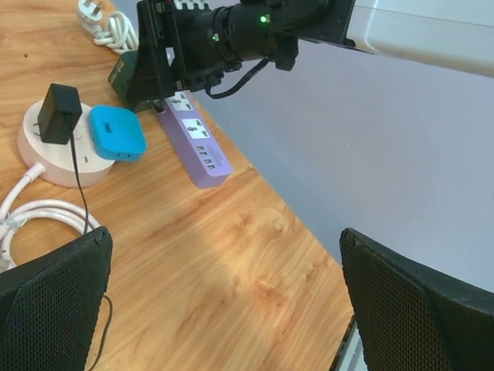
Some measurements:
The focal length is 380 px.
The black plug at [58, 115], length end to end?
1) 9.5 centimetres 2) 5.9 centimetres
2
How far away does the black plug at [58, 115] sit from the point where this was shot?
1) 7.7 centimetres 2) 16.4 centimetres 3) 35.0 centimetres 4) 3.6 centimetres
3
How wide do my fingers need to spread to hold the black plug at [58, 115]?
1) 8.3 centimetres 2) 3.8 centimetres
2
